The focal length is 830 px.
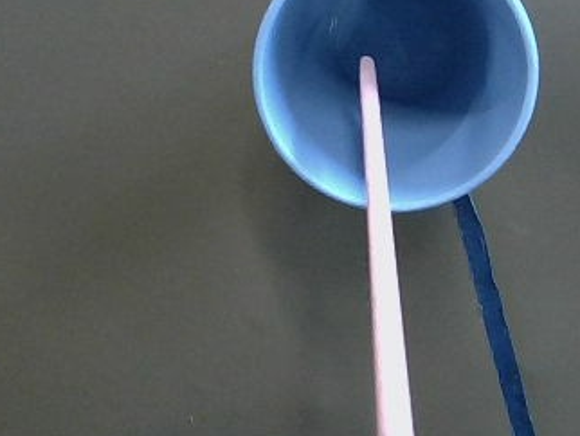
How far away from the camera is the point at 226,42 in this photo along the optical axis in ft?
1.14

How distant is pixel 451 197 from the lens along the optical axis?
0.820 ft

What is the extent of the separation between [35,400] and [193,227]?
121 mm

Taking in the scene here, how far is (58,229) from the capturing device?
1.262ft

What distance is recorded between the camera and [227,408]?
40.3cm

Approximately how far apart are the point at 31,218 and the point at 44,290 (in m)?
0.04

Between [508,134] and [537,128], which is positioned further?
[537,128]

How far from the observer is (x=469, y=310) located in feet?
1.22

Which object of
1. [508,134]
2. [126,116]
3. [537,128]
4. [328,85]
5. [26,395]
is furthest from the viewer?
[26,395]

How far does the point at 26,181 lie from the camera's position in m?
0.38

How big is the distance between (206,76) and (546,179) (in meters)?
0.15

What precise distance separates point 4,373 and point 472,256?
0.749 ft

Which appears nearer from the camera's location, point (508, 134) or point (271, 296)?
point (508, 134)

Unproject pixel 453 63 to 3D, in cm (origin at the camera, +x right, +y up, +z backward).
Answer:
(6.0, 5.7, -30.3)

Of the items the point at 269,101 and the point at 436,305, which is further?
the point at 436,305

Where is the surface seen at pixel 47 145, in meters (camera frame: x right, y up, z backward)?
(-0.107, 0.033, -0.372)

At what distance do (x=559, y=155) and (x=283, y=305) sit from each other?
0.452 ft

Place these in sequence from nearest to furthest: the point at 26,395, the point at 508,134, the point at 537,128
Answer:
the point at 508,134, the point at 537,128, the point at 26,395

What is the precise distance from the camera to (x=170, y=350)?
397mm

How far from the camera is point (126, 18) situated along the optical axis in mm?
349

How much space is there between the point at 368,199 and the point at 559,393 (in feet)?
0.63

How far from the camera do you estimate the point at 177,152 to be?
1.198 feet

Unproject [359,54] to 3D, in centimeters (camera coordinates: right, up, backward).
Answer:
(2.7, 6.2, -31.4)
